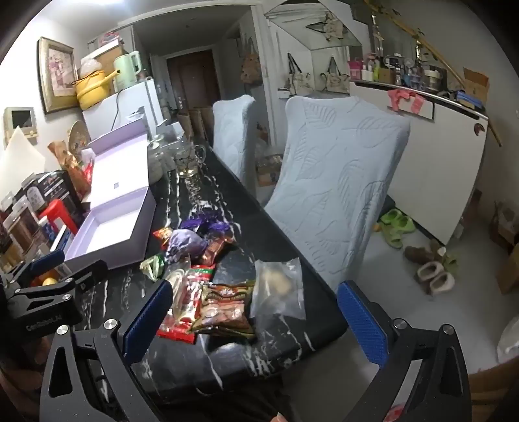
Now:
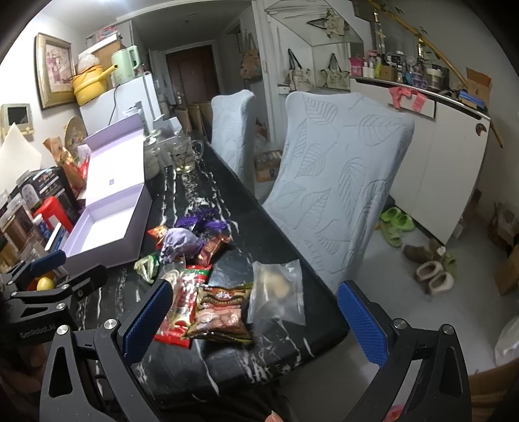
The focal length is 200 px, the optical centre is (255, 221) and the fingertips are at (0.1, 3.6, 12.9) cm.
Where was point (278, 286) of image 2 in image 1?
[280, 283]
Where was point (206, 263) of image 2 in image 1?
[210, 262]
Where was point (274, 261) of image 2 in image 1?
[275, 259]
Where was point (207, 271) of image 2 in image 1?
[211, 270]
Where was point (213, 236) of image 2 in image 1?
[217, 237]
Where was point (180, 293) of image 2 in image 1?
[185, 291]
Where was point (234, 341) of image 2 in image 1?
[238, 336]
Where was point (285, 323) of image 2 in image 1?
[286, 318]
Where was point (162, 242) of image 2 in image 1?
[167, 242]
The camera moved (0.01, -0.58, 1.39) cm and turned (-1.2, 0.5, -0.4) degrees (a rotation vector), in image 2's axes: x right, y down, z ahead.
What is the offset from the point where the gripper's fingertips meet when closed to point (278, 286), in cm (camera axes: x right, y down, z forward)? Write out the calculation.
Same point in image 1: (280, 283)
Lens distortion: small
Corrected for the turn = (280, 283) rotated by (1.2, -0.5, 0.4) degrees = (278, 279)
Shift in y = 279 - 286 = -7 px, too small to triangulate
Depth ~ 24.3 cm
Right of the camera ~ 3.0 cm
Down from the camera ~ 8.3 cm
Offset = (right, down, depth) - fingertips = (3.0, 8.3, 24.3) - (0.1, 3.6, 12.9) = (2.9, 4.7, 11.4) cm
Between the fingers? no
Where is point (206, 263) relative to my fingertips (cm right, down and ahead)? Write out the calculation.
Same point in image 1: (210, 262)
Lens distortion: small
Corrected for the turn = (210, 262) rotated by (1.2, -0.5, 0.4) degrees = (208, 257)
Shift in y = 257 - 263 = -6 px, too small to triangulate
Depth ~ 30.5 cm
Right of the camera ~ -7.7 cm
Down from the camera ~ 6.5 cm
Offset = (right, down, depth) - fingertips = (-7.7, 6.5, 30.5) - (0.1, 3.6, 12.9) = (-7.8, 2.9, 17.6) cm
Between the fingers? no
